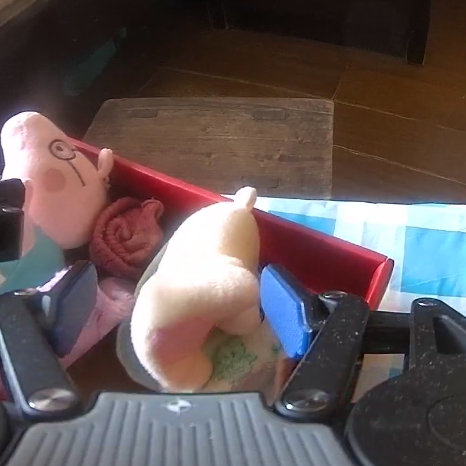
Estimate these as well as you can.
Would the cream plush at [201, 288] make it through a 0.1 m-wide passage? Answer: Yes.
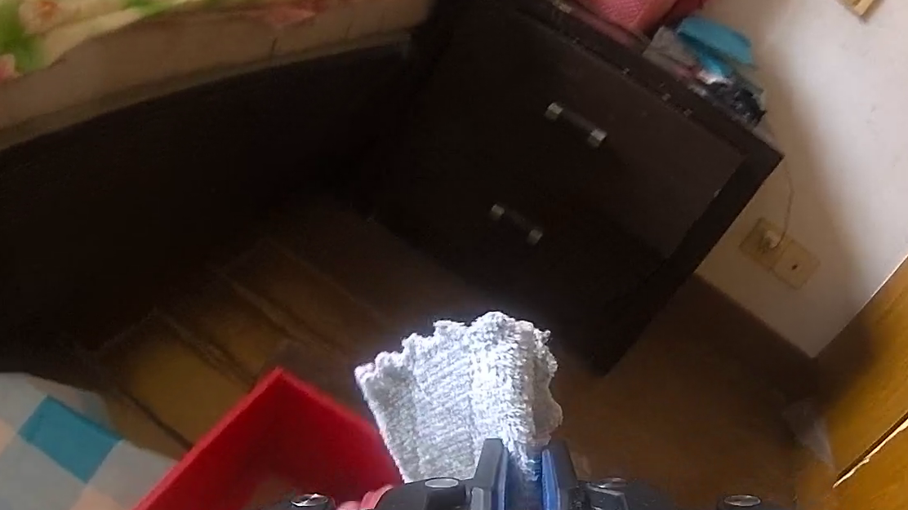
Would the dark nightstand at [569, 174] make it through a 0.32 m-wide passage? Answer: No.
